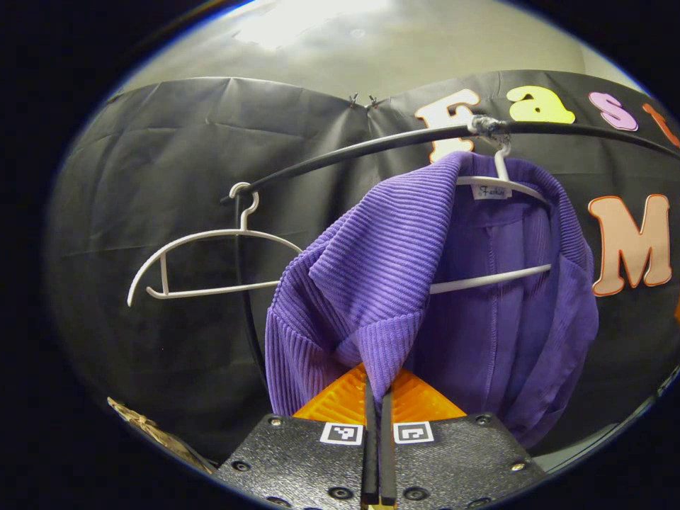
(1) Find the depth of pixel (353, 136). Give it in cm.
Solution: The estimated depth of pixel (353, 136) from the camera is 81.4 centimeters.
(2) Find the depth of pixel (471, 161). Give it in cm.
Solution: The estimated depth of pixel (471, 161) from the camera is 16.0 centimeters.
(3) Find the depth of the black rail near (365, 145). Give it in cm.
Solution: The estimated depth of the black rail near (365, 145) from the camera is 22.3 centimeters.
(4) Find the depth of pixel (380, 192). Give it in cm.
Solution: The estimated depth of pixel (380, 192) from the camera is 13.0 centimeters.
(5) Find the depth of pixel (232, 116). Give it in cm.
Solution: The estimated depth of pixel (232, 116) from the camera is 52.2 centimeters.
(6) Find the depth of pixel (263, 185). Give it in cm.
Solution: The estimated depth of pixel (263, 185) from the camera is 30.4 centimeters.
